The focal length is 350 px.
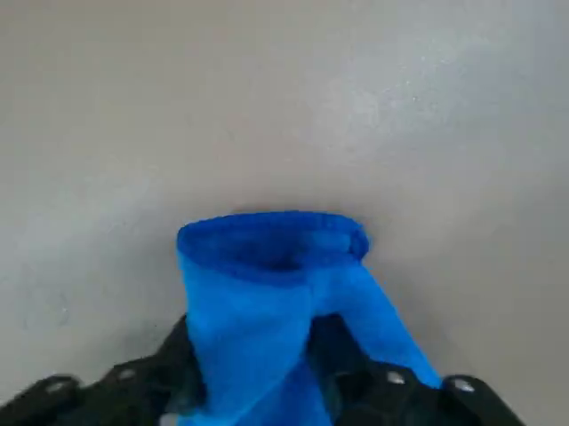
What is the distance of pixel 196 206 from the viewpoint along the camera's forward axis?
0.527 feet

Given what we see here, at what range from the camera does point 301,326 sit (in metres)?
0.12

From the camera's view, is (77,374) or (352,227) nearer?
(352,227)

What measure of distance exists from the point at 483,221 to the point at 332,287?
0.07 meters

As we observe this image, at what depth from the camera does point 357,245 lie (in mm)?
152

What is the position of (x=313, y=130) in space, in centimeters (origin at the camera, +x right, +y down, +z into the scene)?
(1.2, -3.9, 15.3)

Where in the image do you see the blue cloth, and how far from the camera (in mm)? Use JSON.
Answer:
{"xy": [253, 329], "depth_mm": 120}

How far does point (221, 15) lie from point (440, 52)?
96 millimetres

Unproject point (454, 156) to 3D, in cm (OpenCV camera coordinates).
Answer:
(7.3, -2.6, 15.0)

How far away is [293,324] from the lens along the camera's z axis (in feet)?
0.40

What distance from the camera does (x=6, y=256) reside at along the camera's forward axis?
17.1cm

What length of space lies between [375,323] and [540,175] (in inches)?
3.82

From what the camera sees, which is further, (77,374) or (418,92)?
(77,374)

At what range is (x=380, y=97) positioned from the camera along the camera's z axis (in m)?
0.15

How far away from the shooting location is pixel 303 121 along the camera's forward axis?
15.2 centimetres

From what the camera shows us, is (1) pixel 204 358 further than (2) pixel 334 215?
No

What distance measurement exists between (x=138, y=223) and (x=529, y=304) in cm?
18.5

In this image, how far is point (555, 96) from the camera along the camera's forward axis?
0.14 meters
